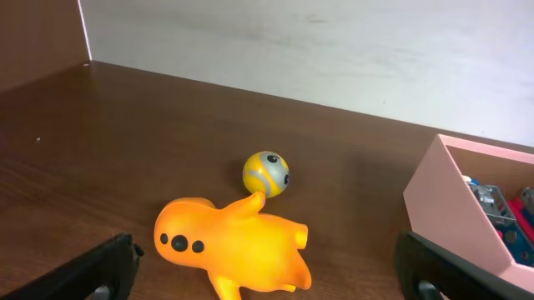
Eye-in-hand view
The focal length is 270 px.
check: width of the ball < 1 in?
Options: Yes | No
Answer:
No
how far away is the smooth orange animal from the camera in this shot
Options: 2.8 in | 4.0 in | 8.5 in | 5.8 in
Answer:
8.5 in
